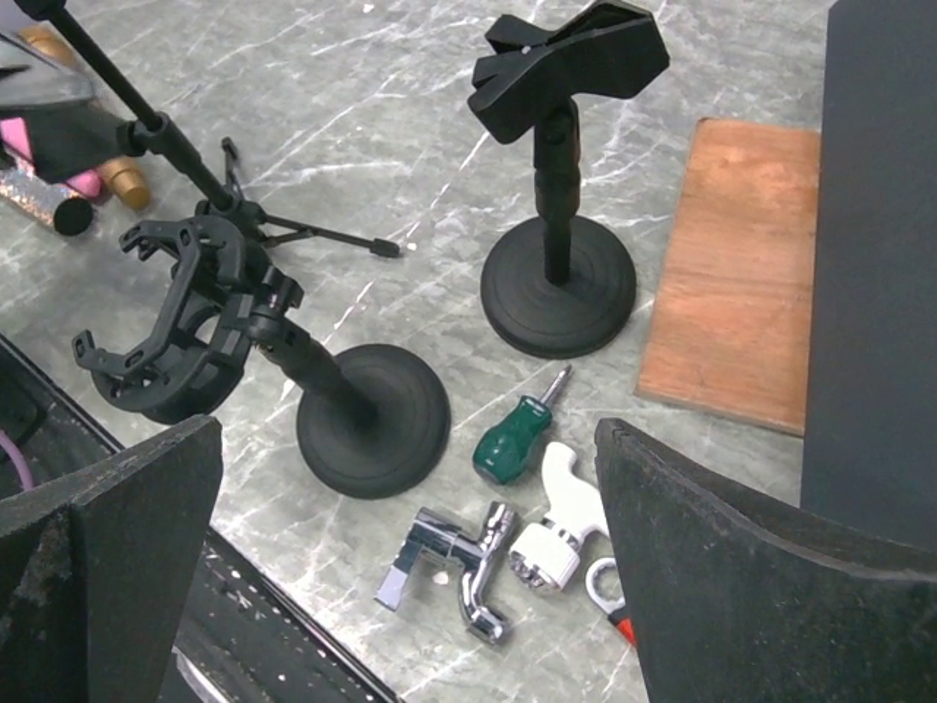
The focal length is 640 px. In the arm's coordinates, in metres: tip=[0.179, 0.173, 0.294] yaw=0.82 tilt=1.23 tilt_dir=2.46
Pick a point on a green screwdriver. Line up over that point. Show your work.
Green screwdriver: pixel (505, 445)
Spot straight below the gripper: (506, 523)
Error right in the picture ≈ 0.002 m
Error up in the picture ≈ 0.047 m
Picture right, in the arm's axes = (cos(yaw), sin(yaw)) = (cos(0.82), sin(0.82)) = (0.682, 0.731)
Picture up, in the arm's axes = (-sin(yaw), cos(yaw)) = (-0.731, 0.682)
Move = error right × picture right + error up × picture up = 0.002 × (0.682, 0.731) + 0.047 × (-0.731, 0.682) = (-0.033, 0.034) m
Goal = tip + move = (0.179, 0.173) + (-0.033, 0.034) = (0.146, 0.207) m
Distance to move = √((-0.033)² + 0.034²) = 0.047 m
Lined up before moving (within 0.02 m)? 0.047 ≥ 0.02, so no
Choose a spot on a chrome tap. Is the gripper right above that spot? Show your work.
Chrome tap: pixel (437, 541)
Spot straight below the gripper: (506, 523)
Error right in the picture ≈ -0.044 m
Error up in the picture ≈ -0.011 m
Picture right, in the arm's axes = (cos(yaw), sin(yaw)) = (cos(0.82), sin(0.82)) = (0.682, 0.731)
Picture up, in the arm's axes = (-sin(yaw), cos(yaw)) = (-0.731, 0.682)
Move = error right × picture right + error up × picture up = -0.044 × (0.682, 0.731) + (-0.011) × (-0.731, 0.682) = (-0.022, -0.040) m
Goal = tip + move = (0.179, 0.173) + (-0.022, -0.040) = (0.157, 0.133) m
Distance to move = √((-0.022)² + (-0.040)²) = 0.046 m
Lined up (within 0.02 m)? 0.046 ≥ 0.02, so no
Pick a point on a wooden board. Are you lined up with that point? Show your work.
Wooden board: pixel (725, 362)
Spot straight below the gripper: (506, 523)
Error right in the picture ≈ 0.145 m
Error up in the picture ≈ 0.098 m
Picture right, in the arm's axes = (cos(yaw), sin(yaw)) = (cos(0.82), sin(0.82)) = (0.682, 0.731)
Picture up, in the arm's axes = (-sin(yaw), cos(yaw)) = (-0.731, 0.682)
Move = error right × picture right + error up × picture up = 0.145 × (0.682, 0.731) + 0.098 × (-0.731, 0.682) = (0.027, 0.173) m
Goal = tip + move = (0.179, 0.173) + (0.027, 0.173) = (0.206, 0.346) m
Distance to move = √(0.027² + 0.173²) = 0.175 m
Lined up (within 0.02 m)? 0.175 ≥ 0.02, so no
